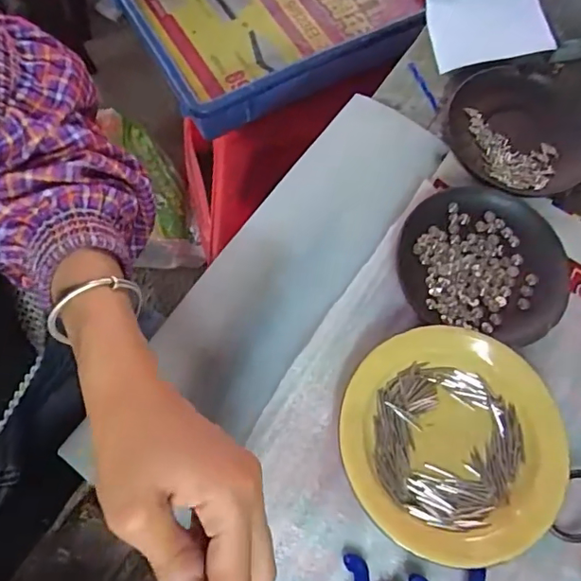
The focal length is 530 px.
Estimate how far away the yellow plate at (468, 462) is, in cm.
32.5
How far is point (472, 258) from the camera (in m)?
0.367
